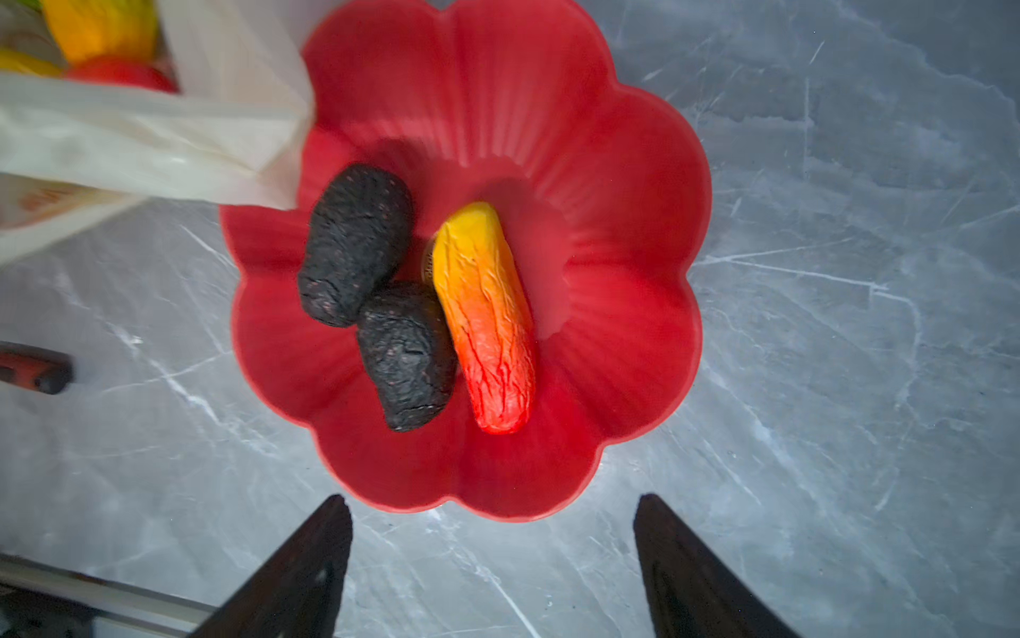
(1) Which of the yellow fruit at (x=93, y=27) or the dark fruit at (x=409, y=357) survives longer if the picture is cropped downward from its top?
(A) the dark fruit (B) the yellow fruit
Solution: A
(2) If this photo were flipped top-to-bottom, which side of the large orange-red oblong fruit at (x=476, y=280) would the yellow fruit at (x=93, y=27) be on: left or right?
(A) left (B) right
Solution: A
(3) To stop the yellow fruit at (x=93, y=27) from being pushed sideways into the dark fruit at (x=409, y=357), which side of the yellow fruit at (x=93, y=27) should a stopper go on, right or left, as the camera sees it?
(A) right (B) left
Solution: A
